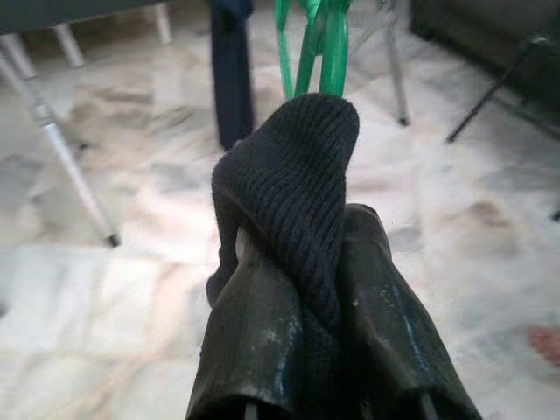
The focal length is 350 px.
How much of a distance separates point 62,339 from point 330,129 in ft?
3.065

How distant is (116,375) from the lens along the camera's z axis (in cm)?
75.1

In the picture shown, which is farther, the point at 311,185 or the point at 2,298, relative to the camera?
the point at 2,298

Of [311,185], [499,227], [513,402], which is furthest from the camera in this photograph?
[499,227]

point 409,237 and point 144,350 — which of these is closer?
point 144,350

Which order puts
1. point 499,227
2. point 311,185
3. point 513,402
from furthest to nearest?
point 499,227 > point 513,402 > point 311,185

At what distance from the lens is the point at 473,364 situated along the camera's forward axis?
0.797 metres

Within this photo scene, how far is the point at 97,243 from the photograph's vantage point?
92.3cm

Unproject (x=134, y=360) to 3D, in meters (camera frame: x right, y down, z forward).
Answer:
(-0.324, 0.329, 0.766)

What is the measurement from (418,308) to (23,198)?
48.19 inches

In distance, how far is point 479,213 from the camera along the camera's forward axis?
1009mm

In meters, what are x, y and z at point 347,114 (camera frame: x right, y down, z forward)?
(0.015, -0.021, 0.077)

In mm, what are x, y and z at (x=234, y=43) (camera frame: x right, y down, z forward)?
(-120, -426, 879)

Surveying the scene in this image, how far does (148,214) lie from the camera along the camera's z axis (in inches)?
38.61

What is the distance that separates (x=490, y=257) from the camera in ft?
3.029

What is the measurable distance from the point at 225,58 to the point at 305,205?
0.940 meters

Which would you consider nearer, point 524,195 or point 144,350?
point 144,350

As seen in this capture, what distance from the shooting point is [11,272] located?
871 mm

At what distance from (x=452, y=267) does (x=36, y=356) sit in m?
1.017

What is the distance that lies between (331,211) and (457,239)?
1.005m

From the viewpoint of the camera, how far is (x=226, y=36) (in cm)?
86.7

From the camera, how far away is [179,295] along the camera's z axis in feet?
2.783

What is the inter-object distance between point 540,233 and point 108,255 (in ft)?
3.870
